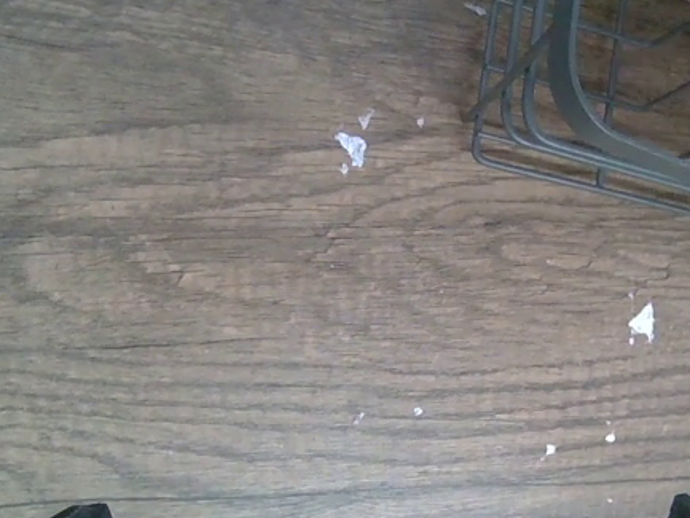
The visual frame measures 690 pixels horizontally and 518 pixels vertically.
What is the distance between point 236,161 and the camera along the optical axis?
258 mm

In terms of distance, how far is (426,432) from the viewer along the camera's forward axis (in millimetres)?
266

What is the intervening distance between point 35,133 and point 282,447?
0.152 meters

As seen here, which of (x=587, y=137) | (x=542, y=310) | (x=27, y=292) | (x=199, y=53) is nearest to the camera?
(x=587, y=137)

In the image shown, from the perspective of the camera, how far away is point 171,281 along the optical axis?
24.9 cm

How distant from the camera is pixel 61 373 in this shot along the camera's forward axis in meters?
0.238

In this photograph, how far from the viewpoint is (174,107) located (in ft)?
0.833

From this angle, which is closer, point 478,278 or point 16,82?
point 16,82

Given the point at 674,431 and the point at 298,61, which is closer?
the point at 298,61

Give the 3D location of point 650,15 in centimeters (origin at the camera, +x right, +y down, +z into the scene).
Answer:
(15.0, -12.0, 30.6)

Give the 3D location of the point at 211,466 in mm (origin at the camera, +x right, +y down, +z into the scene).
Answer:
(-53, 83, 246)

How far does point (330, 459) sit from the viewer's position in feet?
0.842

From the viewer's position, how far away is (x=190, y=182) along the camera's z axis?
253 millimetres

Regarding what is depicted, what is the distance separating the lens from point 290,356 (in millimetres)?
256

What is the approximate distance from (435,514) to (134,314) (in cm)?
15.2

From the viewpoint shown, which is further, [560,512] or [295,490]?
[560,512]

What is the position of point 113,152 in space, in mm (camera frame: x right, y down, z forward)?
(-88, -40, 248)

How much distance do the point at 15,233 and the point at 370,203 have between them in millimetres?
136

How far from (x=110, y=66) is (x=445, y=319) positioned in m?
0.168

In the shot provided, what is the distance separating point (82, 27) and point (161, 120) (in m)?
0.044

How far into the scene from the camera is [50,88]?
24.5 cm

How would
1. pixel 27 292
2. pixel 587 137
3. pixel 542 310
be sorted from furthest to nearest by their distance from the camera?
pixel 542 310 > pixel 27 292 > pixel 587 137

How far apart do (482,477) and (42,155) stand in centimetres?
22.2
